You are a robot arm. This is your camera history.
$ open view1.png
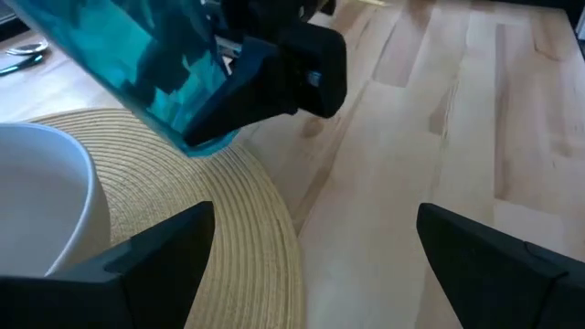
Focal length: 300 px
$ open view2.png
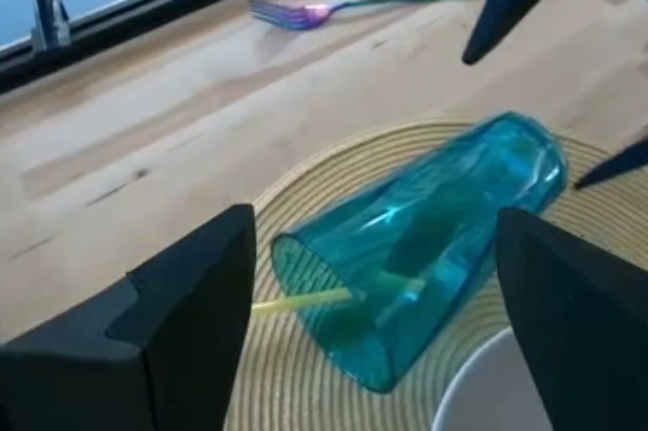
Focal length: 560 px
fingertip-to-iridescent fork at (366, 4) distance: 0.388 m
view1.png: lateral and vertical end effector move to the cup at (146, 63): 0.093 m left and 0.054 m up
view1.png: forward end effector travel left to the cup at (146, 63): 0.076 m
